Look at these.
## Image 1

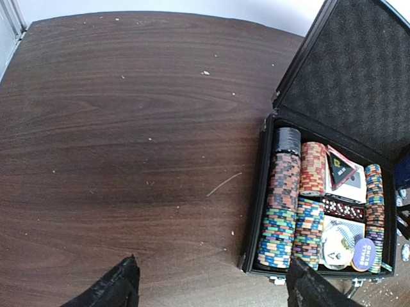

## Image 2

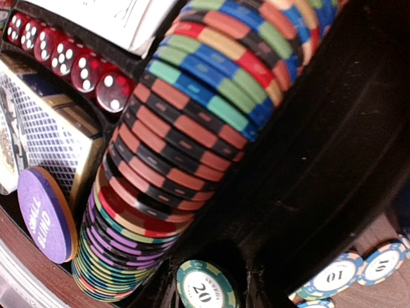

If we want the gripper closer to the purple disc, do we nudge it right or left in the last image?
left
